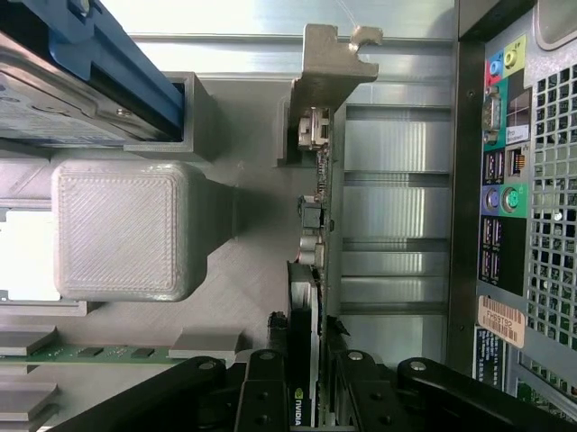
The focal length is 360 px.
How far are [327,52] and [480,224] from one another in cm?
15.5

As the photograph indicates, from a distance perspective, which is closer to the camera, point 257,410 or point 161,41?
point 257,410

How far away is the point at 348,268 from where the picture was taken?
0.715 feet

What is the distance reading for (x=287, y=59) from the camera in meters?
0.210

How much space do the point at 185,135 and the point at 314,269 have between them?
87 millimetres

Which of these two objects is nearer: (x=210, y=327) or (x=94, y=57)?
(x=94, y=57)

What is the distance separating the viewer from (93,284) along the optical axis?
0.068 metres

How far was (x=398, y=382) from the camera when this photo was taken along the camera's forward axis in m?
0.097

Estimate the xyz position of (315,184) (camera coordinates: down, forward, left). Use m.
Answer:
(-0.021, 0.208, -0.016)

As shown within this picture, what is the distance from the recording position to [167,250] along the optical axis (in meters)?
0.068

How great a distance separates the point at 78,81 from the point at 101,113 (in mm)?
34

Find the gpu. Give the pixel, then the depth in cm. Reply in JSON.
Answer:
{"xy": [305, 306], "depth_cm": 13.7}

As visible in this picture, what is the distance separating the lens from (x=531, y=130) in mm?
159

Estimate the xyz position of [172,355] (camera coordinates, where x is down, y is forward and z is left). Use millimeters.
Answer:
(72, 189, 62)

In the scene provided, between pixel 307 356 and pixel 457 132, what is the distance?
14.7 centimetres

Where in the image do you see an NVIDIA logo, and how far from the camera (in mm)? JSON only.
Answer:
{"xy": [297, 408], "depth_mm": 136}

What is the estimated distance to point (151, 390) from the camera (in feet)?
0.284

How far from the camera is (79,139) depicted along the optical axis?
171mm

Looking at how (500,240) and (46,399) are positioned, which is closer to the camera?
(500,240)
